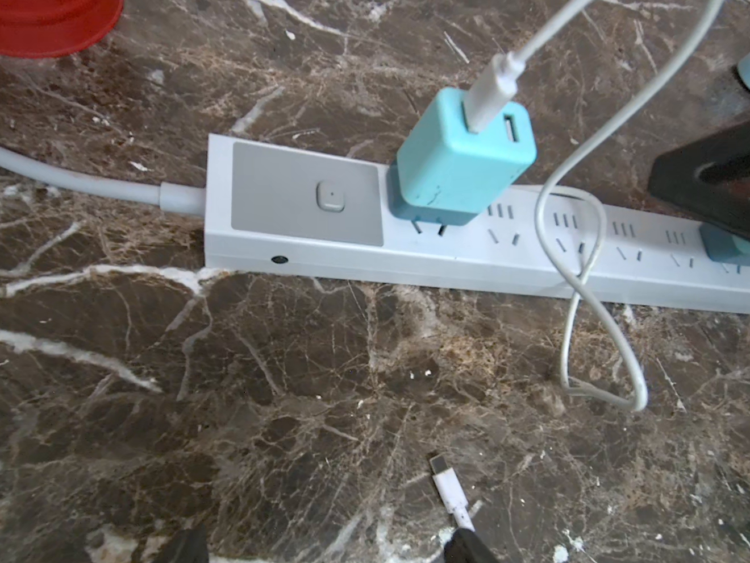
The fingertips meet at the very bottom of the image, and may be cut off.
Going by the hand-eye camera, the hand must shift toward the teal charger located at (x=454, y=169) up.
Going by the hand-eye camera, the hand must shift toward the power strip up.
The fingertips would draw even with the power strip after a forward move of 9.1 centimeters.
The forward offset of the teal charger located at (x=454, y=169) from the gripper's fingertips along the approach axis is 8.8 centimeters.
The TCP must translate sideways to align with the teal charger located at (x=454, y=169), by 4.8 centimeters right.
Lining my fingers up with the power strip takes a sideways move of 2.2 centimeters left.
